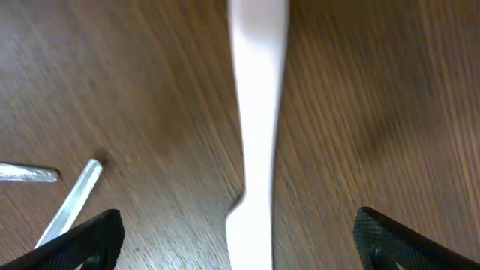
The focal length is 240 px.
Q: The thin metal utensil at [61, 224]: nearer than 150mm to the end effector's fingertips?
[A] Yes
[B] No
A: A
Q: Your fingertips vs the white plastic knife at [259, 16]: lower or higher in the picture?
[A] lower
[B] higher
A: A
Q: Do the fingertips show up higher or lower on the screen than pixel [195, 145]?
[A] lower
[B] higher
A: A
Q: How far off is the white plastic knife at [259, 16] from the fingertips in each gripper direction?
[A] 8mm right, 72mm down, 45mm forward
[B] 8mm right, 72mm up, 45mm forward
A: B
